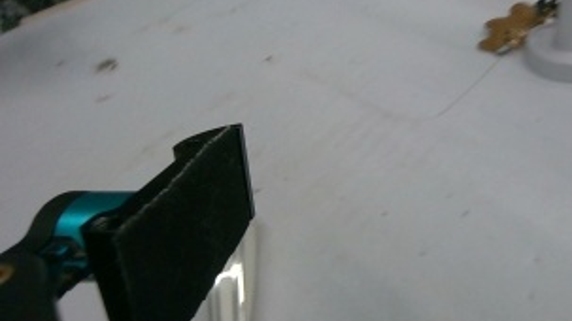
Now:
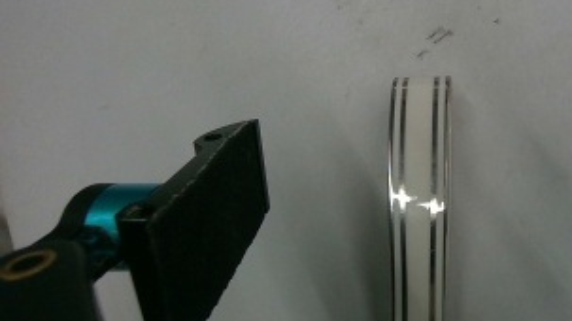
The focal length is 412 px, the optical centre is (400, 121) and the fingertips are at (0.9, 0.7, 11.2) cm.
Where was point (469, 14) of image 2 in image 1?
[269, 178]
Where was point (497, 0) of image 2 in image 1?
[285, 167]
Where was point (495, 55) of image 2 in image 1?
[283, 197]
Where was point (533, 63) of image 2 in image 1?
[305, 196]
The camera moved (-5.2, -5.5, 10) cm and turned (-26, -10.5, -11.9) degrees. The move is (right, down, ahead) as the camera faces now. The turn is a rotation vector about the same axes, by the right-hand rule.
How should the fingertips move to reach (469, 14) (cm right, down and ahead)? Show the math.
Match in image 1: (269, 178)
Lens distortion: small
With the camera's turn undone = (269, 178) rotated by (26, 10.5, 11.9) degrees = (355, -33)
Parallax in x = 355 - 469 = -114 px
Pixels from centre = 355 - 400 = -45 px
Depth = (focal length * move right - pixels from centre * move ahead) / parallax = (412 * (-5.2) - (-45) * 10) / (-114) = (-2142.4 - (-450)) / (-114) = -1692.4 / (-114) = 14.8 cm
Right of the camera = (x - centre x) * depth / focal length = (469 - 400) * 14.8 / 412 = 2.5 cm
Down from the camera = (y - centre y) * depth / focal length = (14 - 121) * 14.8 / 412 = -3.8 cm
From the fingertips = (right, down, depth) - fingertips = (2.5, -3.8, 14.8) - (0.9, 0.7, 11.2) = (1.6, -4.5, 3.6) cm
Between the fingers? no
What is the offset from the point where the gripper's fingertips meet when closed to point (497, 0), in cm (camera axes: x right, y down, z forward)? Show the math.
Match in image 1: (285, 167)
Lens distortion: small
With the camera's turn undone = (285, 167) rotated by (26, 10.5, 11.9) degrees = (372, -42)
Parallax in x = 372 - 497 = -125 px
Pixels from centre = 372 - 400 = -28 px
Depth = (focal length * move right - pixels from centre * move ahead) / parallax = (412 * (-5.2) - (-28) * 10) / (-125) = (-2142.4 - (-280)) / (-125) = -1862.4 / (-125) = 14.9 cm
Right of the camera = (x - centre x) * depth / focal length = (497 - 400) * 14.9 / 412 = 3.5 cm
Down from the camera = (y - centre y) * depth / focal length = (0 - 121) * 14.9 / 412 = -4.4 cm
From the fingertips = (right, down, depth) - fingertips = (3.5, -4.4, 14.9) - (0.9, 0.7, 11.2) = (2.6, -5.1, 3.7) cm
Between the fingers? no
